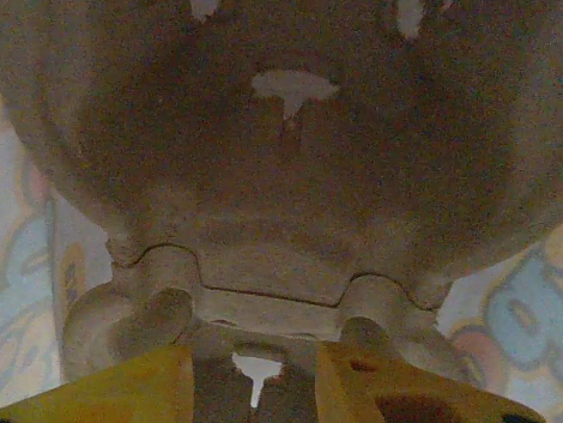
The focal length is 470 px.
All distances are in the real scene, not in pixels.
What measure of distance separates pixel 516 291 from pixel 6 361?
20.7 centimetres

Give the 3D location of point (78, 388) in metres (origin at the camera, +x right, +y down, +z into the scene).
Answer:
(-0.032, 0.028, 0.072)

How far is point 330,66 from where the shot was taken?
14.6cm

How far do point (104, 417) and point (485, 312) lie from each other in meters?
0.160

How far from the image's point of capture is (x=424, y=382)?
7.6 centimetres

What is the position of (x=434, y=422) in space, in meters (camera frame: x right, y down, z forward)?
(0.023, 0.032, 0.074)

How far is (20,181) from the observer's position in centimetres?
15.7

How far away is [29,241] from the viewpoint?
0.167 metres

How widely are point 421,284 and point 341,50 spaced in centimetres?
7.3

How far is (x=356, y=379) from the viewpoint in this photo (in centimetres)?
7.7

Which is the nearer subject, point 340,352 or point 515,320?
point 340,352

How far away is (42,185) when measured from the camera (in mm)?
159

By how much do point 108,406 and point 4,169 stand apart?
4.71 inches

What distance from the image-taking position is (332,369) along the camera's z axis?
81 mm

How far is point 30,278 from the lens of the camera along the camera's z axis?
17.4cm

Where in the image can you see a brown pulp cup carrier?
(274, 156)
